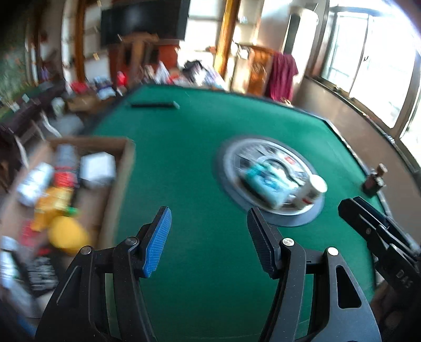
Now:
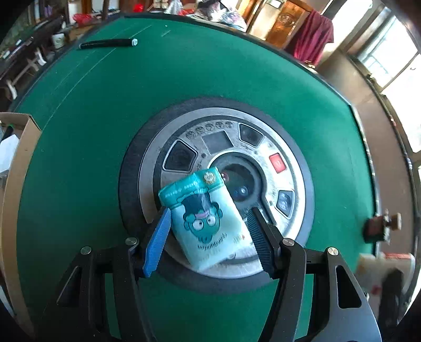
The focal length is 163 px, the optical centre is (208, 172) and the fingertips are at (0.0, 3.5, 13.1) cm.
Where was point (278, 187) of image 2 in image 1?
[295, 170]
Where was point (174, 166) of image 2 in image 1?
[241, 166]
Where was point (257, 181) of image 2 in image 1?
[283, 168]
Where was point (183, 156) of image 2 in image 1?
[243, 162]
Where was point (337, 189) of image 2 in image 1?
[331, 168]
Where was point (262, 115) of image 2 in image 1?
[272, 140]
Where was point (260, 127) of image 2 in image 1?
[273, 145]
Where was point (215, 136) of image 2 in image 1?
[253, 151]
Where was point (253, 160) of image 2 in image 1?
[277, 160]
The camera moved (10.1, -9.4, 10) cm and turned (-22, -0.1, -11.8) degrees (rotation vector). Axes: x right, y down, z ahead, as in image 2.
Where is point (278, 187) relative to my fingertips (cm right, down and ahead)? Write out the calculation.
In image 1: (295, 170)
Lens distortion: large, but it has little effect on this depth
With the camera's turn undone = (295, 170) rotated by (22, 0.1, 11.8) degrees = (306, 124)
Disparity in y = 124 - 187 = -63 px
Pixels from centre = 124 - 172 = -48 px
Depth = (focal length * move down - pixels from centre * move ahead) / disparity = (163 * (-9.4) - (-48) * 10) / (-63) = (-1532.2 - (-480)) / (-63) = -1052.2 / (-63) = 16.7 cm
Right of the camera ~ 7.8 cm
Down from the camera ~ 1.7 cm
Offset = (right, down, depth) - fingertips = (7.8, 1.7, 16.7) - (0.0, 3.5, 13.1) = (7.8, -1.8, 3.6) cm
Would closing now pinch that exact spot? no
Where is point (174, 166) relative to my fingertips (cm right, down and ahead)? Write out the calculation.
In image 1: (241, 166)
Lens distortion: small
With the camera's turn undone = (241, 166) rotated by (22, 0.1, 11.8) degrees = (252, 107)
Disparity in x = 252 - 174 = 78 px
Pixels from centre = 252 - 208 = 44 px
Depth = (focal length * move right - pixels from centre * move ahead) / disparity = (163 * 10.1 - 44 * 10) / 78 = (1646.3 - 440) / 78 = 1206.3 / 78 = 15.5 cm
Right of the camera = (x - centre x) * depth / focal length = (174 - 208) * 15.5 / 163 = -3.2 cm
Down from the camera = (y - centre y) * depth / focal length = (166 - 172) * 15.5 / 163 = -0.6 cm
Offset = (right, down, depth) - fingertips = (-3.2, -0.6, 15.5) - (0.0, 3.5, 13.1) = (-3.2, -4.1, 2.4) cm
Would closing now pinch that exact spot? no
